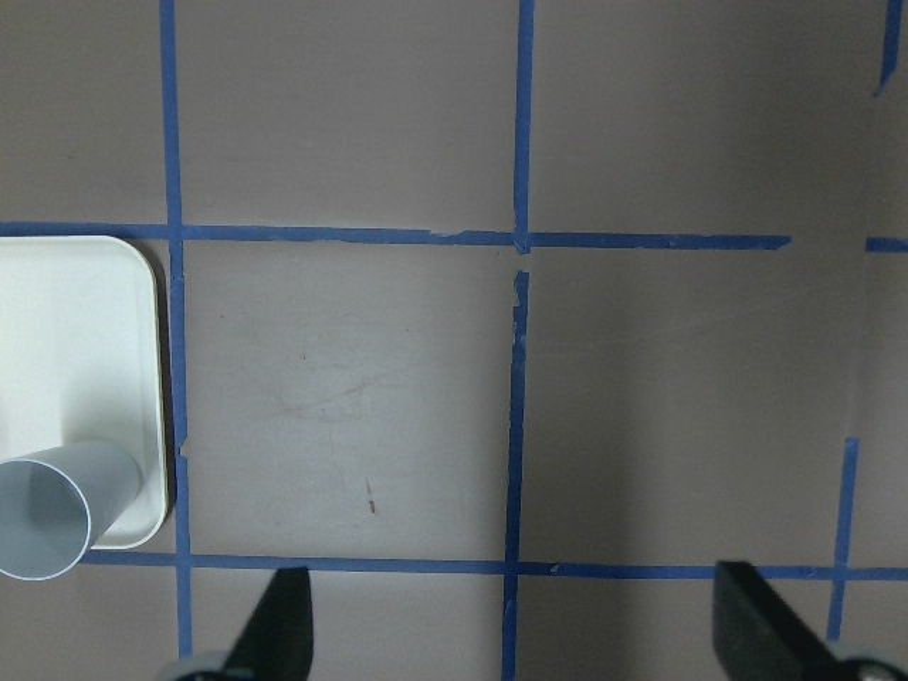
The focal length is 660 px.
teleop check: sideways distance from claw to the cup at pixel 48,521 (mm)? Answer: 294mm to the left
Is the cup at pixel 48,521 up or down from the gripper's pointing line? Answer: down
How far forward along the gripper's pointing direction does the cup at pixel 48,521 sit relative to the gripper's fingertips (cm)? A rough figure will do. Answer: about 28cm
